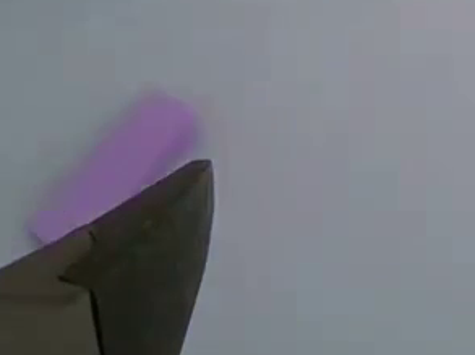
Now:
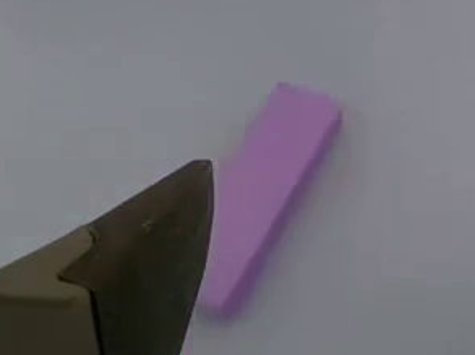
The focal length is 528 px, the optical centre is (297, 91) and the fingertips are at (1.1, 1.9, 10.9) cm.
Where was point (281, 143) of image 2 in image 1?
[143, 139]
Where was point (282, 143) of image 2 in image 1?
[144, 139]
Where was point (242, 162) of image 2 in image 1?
[101, 156]
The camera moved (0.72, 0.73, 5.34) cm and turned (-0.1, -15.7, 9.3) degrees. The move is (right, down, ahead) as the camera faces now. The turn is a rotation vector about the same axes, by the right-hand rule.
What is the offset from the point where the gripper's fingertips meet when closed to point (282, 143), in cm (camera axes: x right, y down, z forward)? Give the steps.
Match in image 1: (144, 139)
Lens distortion: small, but the parallax is too slight for a reliable depth
Estimated depth ≈ 17.3 cm
Right of the camera = (x − centre x) × depth ÷ focal length = (282 − 297) × 17.3 ÷ 528 = -0.5 cm
Down from the camera = (y − centre y) × depth ÷ focal length = (143 − 91) × 17.3 ÷ 528 = 1.7 cm
Offset = (right, down, depth) − fingertips = (-0.5, 1.7, 17.3) − (1.1, 1.9, 10.9) = (-1.6, -0.2, 6.4) cm
Between the fingers? no
